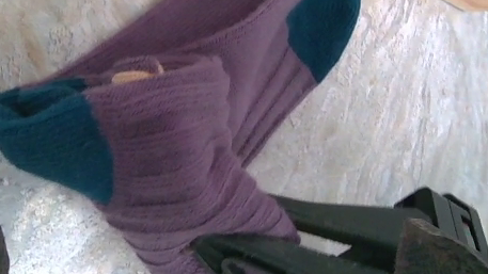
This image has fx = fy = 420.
Gripper direction (vertical, image) to get away from the sock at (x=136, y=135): down.
Direction to move the gripper sideways, toward the sock: left.
